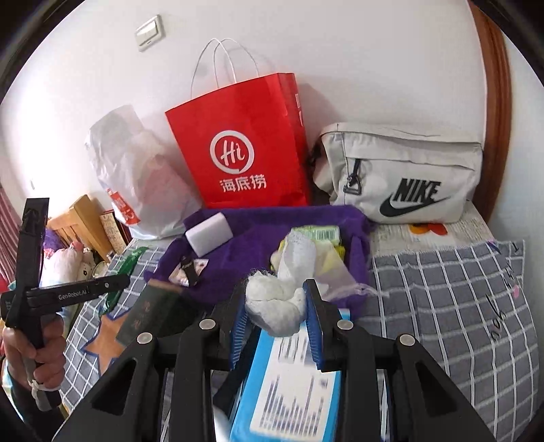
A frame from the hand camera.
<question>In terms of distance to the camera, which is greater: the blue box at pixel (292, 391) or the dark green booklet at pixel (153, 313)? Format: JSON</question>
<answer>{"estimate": "dark green booklet"}</answer>
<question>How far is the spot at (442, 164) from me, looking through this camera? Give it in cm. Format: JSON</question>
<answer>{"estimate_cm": 26}</answer>
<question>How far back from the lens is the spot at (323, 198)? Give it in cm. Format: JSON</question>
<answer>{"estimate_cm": 43}</answer>
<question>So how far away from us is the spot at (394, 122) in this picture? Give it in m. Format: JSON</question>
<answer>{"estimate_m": 0.35}</answer>
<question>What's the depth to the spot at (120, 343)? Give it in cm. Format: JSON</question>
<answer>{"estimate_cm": 20}</answer>
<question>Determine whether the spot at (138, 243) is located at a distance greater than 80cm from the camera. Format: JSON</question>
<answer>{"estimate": false}</answer>
